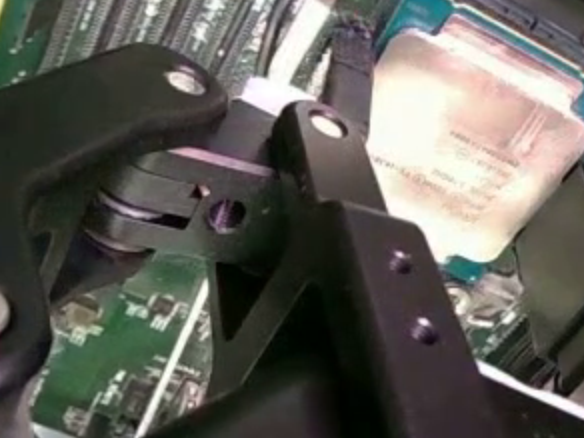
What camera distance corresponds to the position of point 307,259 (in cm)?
9.1

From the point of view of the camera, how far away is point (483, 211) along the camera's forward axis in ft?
0.504

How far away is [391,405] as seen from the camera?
0.222 ft

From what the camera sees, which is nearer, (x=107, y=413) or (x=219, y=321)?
(x=219, y=321)

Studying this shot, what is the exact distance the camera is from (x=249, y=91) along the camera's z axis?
0.400 feet

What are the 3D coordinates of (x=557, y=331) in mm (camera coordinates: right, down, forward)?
(44, 19, 128)

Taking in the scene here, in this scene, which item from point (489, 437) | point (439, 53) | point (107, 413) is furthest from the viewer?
point (107, 413)

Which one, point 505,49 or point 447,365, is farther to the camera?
point 505,49

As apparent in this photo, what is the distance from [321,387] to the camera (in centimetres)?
7.6

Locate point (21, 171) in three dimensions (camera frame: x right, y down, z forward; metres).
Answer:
(-0.026, -0.005, 0.081)

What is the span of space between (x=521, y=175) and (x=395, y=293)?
0.077 m

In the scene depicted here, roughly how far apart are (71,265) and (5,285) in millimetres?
32

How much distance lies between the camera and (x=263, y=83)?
12.5 cm

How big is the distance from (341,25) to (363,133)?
0.102 feet

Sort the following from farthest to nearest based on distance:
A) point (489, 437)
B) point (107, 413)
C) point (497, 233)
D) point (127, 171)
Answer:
1. point (107, 413)
2. point (497, 233)
3. point (127, 171)
4. point (489, 437)

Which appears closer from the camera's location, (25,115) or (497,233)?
(25,115)

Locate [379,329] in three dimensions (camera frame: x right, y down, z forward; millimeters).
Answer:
(8, 10, 75)

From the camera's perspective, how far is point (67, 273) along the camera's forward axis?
10.0cm

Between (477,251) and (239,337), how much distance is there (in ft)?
0.238

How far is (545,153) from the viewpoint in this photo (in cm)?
14.4

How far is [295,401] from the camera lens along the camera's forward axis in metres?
0.073

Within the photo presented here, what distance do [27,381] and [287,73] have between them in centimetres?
10.1
